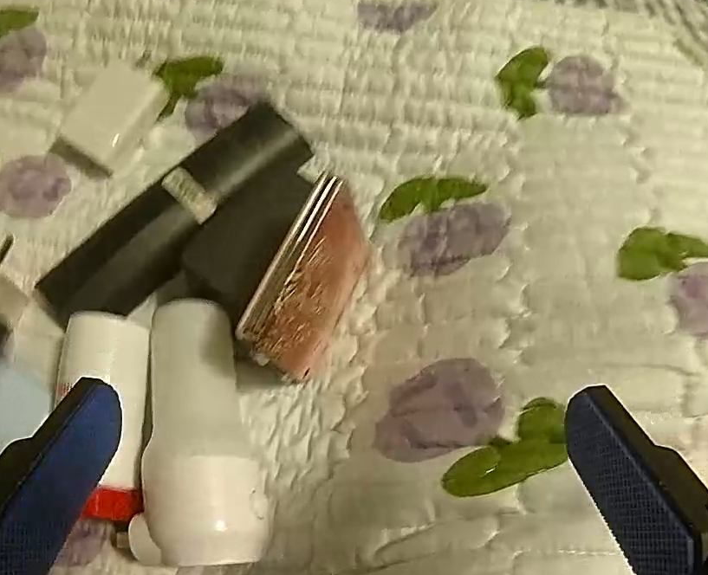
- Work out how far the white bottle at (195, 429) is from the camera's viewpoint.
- Approx. 170 millimetres
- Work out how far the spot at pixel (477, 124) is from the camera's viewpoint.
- Approx. 262 millimetres
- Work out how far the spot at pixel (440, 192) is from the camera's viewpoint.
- Approx. 245 millimetres
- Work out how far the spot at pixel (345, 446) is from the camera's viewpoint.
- Approx. 192 millimetres
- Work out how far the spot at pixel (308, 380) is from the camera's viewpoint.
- Approx. 217 millimetres
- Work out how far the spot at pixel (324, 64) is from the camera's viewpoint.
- Approx. 264 millimetres
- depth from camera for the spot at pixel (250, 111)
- Approx. 255 millimetres
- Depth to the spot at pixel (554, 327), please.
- Approx. 181 millimetres
